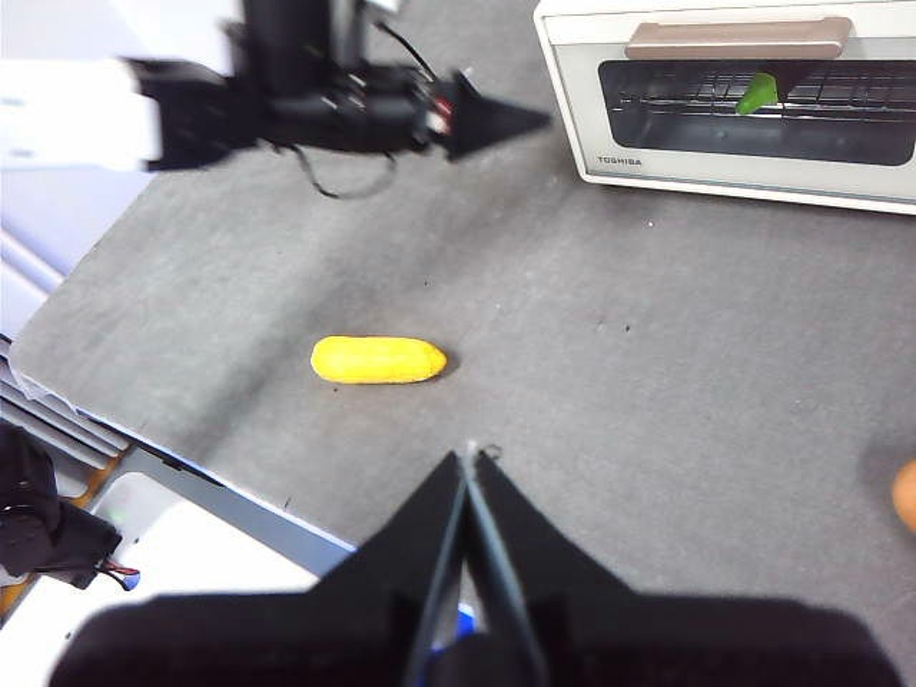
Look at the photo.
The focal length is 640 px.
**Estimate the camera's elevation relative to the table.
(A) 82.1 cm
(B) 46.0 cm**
(B)

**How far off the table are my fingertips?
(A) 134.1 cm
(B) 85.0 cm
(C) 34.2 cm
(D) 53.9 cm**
(C)

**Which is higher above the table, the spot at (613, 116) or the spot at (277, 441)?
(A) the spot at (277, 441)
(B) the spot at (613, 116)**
(B)

